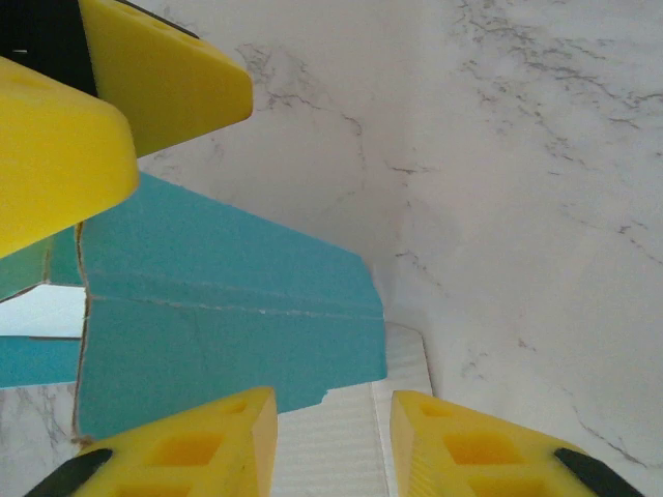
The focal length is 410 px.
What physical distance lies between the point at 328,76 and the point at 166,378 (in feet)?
0.635

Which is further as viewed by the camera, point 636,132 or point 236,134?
point 236,134

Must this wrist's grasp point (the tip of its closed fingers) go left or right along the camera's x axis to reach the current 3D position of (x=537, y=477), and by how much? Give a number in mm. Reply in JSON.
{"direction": "right", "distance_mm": 28}

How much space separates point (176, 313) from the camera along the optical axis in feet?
0.272

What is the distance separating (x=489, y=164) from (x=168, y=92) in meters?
0.126

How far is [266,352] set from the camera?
0.106 meters

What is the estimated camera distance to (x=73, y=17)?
13.1 centimetres

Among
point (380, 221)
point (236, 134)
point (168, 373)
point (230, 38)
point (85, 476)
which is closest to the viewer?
point (85, 476)

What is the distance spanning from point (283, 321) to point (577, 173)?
0.120 metres

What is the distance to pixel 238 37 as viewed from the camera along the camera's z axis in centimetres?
27.8

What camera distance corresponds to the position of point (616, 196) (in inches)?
5.54

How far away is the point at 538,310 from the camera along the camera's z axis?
0.476 ft

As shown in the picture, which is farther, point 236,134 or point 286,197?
point 236,134

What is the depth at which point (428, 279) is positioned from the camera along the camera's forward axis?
0.169 metres

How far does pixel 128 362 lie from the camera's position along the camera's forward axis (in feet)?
0.236

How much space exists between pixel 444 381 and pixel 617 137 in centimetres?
10.9

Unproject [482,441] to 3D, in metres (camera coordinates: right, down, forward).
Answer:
(0.026, 0.033, 0.070)

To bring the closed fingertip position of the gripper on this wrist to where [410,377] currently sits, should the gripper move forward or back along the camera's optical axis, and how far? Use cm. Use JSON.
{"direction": "forward", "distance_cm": 7.0}

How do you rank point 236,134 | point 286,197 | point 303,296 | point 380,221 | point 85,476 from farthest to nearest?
point 236,134
point 286,197
point 380,221
point 303,296
point 85,476

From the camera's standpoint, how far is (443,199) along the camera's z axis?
0.174 m

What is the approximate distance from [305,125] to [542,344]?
0.159 metres

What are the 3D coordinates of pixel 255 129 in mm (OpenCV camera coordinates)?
(-46, -74, 247)

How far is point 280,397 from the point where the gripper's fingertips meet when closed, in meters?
0.020

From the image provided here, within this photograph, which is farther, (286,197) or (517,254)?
(286,197)

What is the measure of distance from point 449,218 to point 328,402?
3.72 inches

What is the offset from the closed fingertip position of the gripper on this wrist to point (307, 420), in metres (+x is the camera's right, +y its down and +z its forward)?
(-0.011, 0.040, 0.089)

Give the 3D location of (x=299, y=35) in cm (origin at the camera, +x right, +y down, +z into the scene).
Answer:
(-1.9, -13.1, 24.6)
